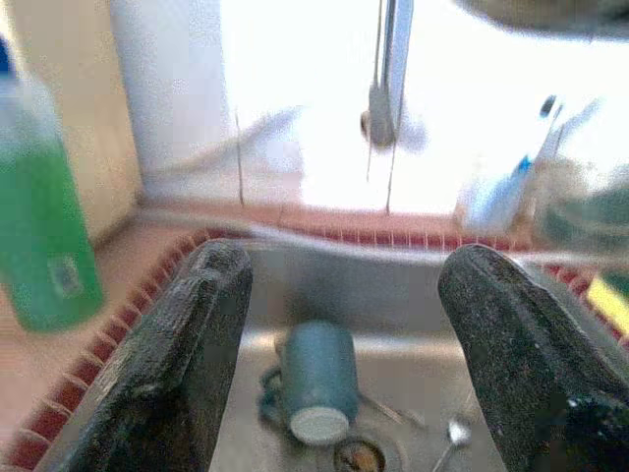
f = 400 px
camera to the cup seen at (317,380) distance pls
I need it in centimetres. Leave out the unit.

37.3

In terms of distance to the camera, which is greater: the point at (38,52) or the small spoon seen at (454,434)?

small spoon seen at (454,434)

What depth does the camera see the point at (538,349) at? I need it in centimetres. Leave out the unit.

6.4

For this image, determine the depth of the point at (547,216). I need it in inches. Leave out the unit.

15.8

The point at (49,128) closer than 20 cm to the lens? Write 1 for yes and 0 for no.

0

